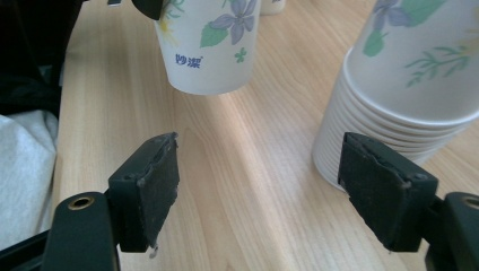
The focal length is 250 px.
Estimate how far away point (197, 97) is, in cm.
26.3
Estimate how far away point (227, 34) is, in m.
0.121
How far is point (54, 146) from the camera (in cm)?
24.3
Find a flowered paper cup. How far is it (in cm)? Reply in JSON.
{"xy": [207, 29], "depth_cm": 11.8}
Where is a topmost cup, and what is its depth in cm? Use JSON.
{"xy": [412, 59], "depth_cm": 9.9}
